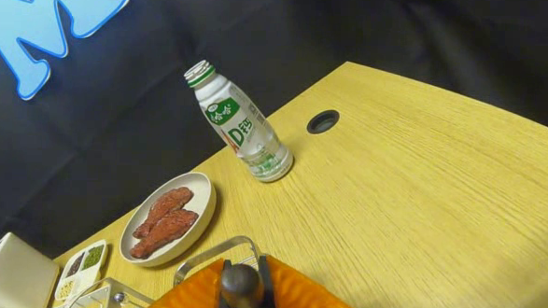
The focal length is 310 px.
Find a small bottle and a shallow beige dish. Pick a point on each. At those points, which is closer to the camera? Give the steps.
Small bottle: pixel (241, 123), depth ≈ 37.7 cm
Shallow beige dish: pixel (169, 219), depth ≈ 44.8 cm
Compare the depths: 37.7 < 44.8
Answer: small bottle
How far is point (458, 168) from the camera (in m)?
0.237
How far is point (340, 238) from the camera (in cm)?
26.5
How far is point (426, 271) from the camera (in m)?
0.178
